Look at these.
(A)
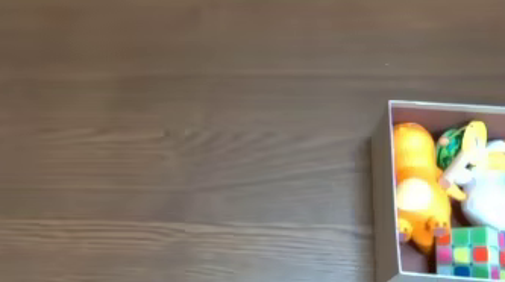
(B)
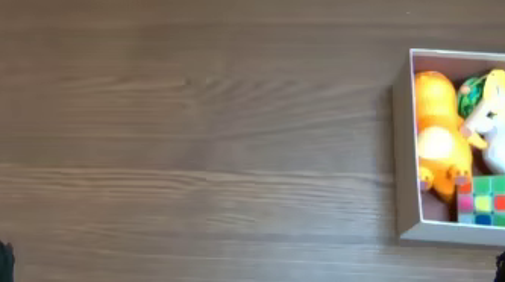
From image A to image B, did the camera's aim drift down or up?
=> down
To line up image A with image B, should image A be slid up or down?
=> up
